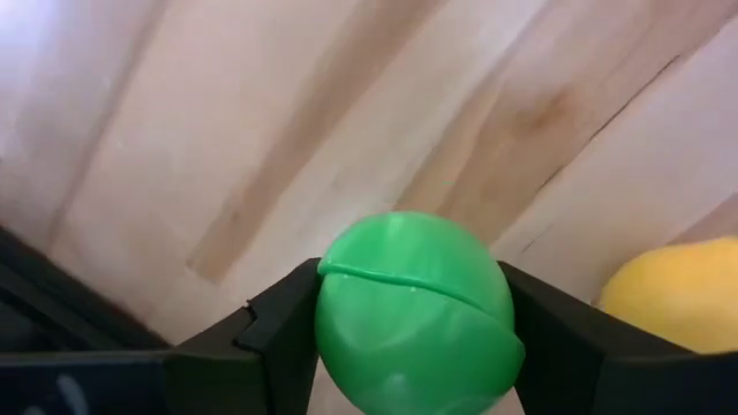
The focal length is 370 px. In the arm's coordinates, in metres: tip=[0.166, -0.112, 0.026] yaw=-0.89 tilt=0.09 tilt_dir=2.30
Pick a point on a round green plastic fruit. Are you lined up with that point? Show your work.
Round green plastic fruit: pixel (412, 311)
Spot straight below the gripper: (406, 276)
Gap right in the image ~ 0.001 m
Gap up in the image ~ 0.012 m (measured parallel to the ground, though from here the point appears below the landing spot)
Image right, in the arm's axes = (cos(yaw), sin(yaw)) = (cos(-0.89), sin(-0.89)) = (0.629, -0.777)
Image up, in the arm's axes = (-sin(yaw), cos(yaw)) = (0.777, 0.629)
Move = gap right * image right + gap up * image up = 0.001 * (0.629, -0.777) + 0.012 * (0.777, 0.629) = (0.010, 0.007) m
Target = tip + move = (0.166, -0.112) + (0.010, 0.007) = (0.176, -0.105) m
Length of the move = sqrt(0.010**2 + 0.007**2) = 0.012 m
Lined up (within 0.02 m)? 0.012 < 0.02, so yes
